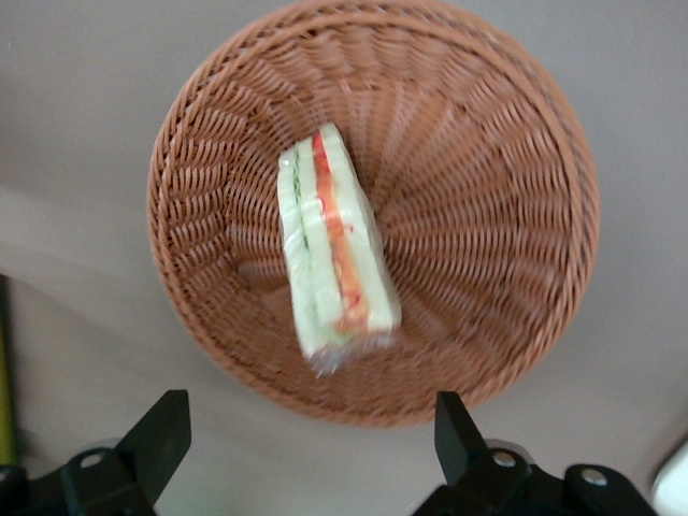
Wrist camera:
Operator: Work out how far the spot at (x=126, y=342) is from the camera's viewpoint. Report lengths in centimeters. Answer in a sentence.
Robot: I'd say 40.4 cm.
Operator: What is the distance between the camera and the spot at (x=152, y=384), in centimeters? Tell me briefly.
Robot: Looks like 42.0 cm.
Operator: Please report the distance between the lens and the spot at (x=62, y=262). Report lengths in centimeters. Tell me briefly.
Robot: Roughly 38.0 cm from the viewpoint.
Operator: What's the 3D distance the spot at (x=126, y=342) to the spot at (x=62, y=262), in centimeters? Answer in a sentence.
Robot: I get 9.3 cm.
